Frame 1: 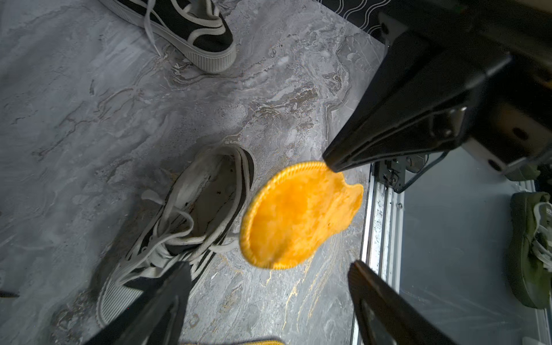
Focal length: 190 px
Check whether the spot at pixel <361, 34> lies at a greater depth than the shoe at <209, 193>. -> Yes.
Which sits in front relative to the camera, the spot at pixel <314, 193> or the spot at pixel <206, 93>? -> The spot at pixel <314, 193>.
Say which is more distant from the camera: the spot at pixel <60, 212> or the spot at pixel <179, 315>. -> The spot at pixel <60, 212>.
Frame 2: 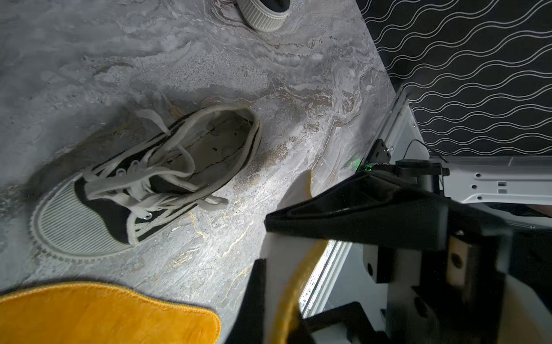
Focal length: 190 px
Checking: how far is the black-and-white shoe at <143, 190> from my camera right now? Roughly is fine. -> Approximately 17 centimetres.
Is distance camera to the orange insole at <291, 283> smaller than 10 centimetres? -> Yes.
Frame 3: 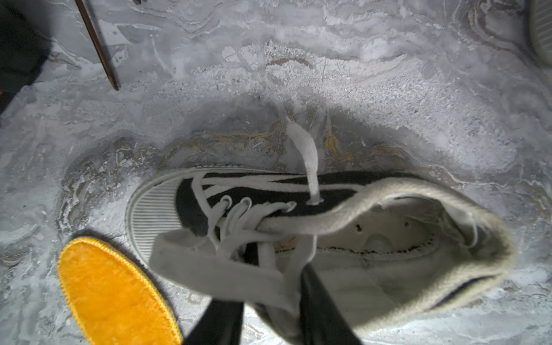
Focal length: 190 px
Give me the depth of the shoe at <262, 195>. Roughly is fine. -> Approximately 11 centimetres.
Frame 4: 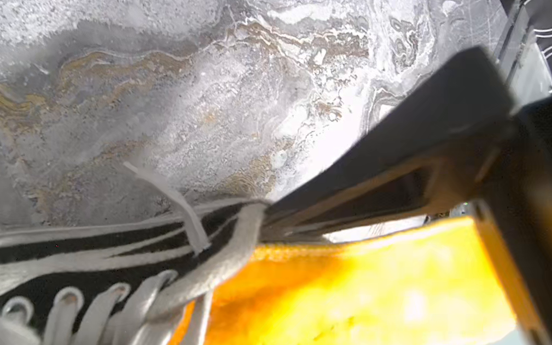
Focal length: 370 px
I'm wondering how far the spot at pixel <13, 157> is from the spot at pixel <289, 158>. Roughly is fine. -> Approximately 19 centimetres.
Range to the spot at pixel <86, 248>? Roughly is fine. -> Approximately 14 centimetres.
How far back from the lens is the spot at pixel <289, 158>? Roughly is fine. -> Approximately 29 centimetres.
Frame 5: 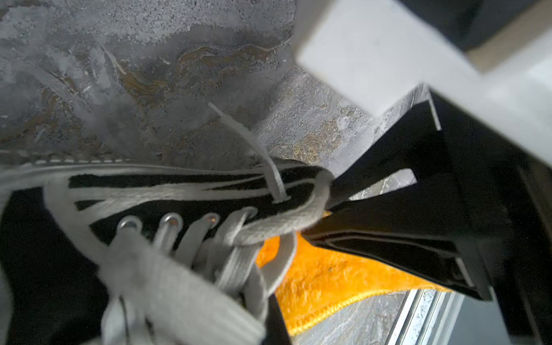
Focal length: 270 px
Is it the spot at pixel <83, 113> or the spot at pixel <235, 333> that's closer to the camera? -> The spot at pixel <235, 333>.
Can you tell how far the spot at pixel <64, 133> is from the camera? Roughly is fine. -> Approximately 16 centimetres.
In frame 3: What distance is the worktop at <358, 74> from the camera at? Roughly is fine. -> Approximately 16 centimetres.
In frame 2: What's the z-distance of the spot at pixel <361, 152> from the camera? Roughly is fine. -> Approximately 45 centimetres.
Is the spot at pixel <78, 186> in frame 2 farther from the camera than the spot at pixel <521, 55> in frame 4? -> No.
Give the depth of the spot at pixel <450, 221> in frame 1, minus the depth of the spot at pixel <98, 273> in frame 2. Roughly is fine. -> 22 centimetres.
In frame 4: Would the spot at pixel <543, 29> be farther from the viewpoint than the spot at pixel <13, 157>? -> Yes.
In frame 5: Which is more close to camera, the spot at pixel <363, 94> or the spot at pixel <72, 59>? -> The spot at pixel <363, 94>.
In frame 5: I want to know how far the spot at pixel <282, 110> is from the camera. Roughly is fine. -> Approximately 23 centimetres.
